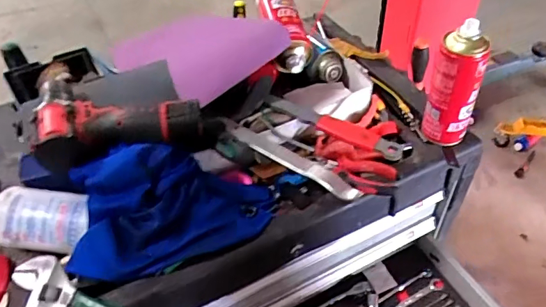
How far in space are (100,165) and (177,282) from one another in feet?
0.549

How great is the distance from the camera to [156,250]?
0.541 m

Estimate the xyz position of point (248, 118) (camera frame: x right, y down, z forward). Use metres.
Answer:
(-0.035, -0.051, 0.677)

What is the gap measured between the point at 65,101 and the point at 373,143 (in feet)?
1.333

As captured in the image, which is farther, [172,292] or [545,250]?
[545,250]

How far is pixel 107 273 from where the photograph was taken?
0.533 m

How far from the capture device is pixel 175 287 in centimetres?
55.0

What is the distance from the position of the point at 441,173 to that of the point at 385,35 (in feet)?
5.244

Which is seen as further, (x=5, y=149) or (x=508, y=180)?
(x=508, y=180)

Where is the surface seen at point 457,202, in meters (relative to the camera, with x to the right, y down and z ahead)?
(0.329, 0.087, 0.788)

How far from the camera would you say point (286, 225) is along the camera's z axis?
588 millimetres

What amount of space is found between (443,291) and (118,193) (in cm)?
60.7

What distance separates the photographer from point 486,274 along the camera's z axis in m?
1.753

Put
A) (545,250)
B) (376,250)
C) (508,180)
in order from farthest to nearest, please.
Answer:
(508,180)
(545,250)
(376,250)

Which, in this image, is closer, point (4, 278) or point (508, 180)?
point (4, 278)

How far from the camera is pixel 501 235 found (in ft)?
6.124

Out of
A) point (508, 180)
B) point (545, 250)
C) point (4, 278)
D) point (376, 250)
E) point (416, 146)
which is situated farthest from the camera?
point (508, 180)

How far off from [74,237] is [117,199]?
0.067 m

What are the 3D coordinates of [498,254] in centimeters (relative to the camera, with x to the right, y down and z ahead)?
(92.6, 41.4, 179.8)

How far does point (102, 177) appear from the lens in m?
0.544

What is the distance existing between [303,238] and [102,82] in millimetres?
404

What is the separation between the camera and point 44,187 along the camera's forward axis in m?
0.596

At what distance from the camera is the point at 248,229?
1.906ft
